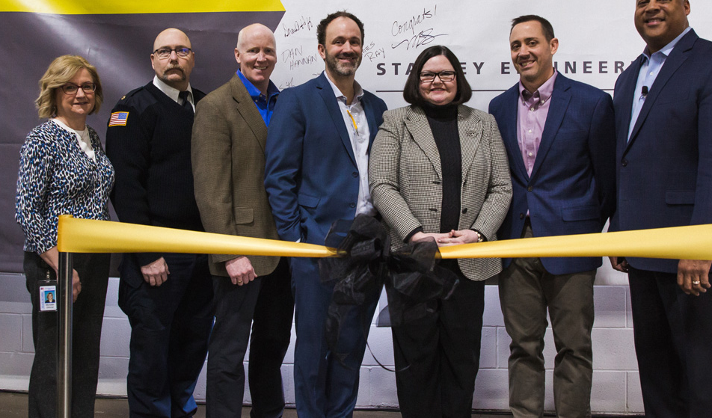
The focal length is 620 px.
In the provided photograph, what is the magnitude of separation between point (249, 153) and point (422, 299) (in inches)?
36.6

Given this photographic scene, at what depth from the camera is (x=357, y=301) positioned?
2.04 m

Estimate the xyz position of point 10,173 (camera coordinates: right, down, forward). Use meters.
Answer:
(-1.72, -0.18, 3.18)

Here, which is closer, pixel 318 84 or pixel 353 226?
pixel 353 226

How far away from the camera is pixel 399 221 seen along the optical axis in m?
2.19

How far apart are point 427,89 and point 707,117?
99 centimetres

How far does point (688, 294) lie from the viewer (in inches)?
82.9

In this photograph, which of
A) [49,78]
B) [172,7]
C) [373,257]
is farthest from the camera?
[172,7]

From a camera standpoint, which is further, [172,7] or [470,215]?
[172,7]

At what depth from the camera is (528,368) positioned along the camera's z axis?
7.90ft

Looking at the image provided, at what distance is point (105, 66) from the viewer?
310 cm

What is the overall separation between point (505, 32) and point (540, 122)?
0.70 m

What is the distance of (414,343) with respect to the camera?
221 cm

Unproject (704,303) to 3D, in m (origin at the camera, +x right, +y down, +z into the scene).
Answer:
(1.22, 0.33, 2.08)

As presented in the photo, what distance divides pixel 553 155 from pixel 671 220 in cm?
47

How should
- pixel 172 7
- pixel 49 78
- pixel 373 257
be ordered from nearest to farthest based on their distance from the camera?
pixel 373 257, pixel 49 78, pixel 172 7

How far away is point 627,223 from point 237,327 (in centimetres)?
153

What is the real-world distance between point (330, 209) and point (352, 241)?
341 mm

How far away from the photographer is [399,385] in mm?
2251

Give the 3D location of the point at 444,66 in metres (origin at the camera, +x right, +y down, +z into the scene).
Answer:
(0.34, -0.54, 2.33)

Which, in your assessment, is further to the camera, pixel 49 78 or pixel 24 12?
pixel 24 12

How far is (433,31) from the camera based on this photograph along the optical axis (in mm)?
2904

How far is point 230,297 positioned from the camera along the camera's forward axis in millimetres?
2442
